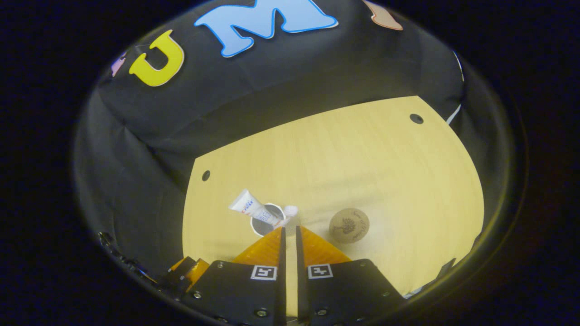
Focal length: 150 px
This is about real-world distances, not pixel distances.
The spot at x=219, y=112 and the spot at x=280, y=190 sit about 43.2 cm from each other.
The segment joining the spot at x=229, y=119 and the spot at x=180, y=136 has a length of 33.2 cm.
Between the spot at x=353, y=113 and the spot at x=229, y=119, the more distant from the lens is the spot at x=229, y=119.
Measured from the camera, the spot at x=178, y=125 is 54.0 cm away.
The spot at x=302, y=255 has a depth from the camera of 9.5 cm.
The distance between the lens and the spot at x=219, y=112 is 51.0 cm.
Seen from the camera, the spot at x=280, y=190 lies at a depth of 43.1 cm.
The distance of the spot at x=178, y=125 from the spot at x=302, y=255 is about 77.8 cm.
